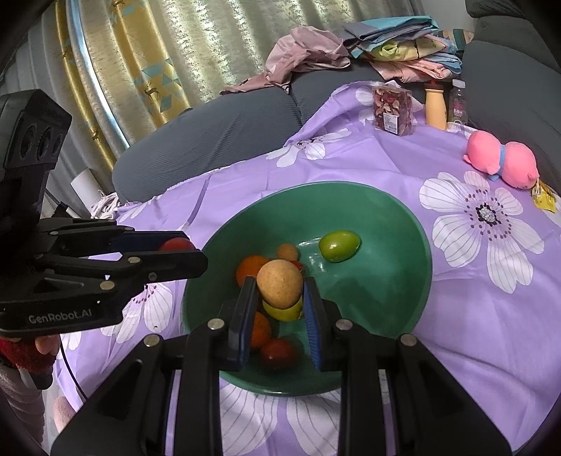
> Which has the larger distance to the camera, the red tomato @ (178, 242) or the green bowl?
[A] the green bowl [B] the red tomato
A
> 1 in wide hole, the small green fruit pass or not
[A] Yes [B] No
B
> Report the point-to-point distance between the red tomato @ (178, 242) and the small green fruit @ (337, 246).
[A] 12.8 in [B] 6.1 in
B
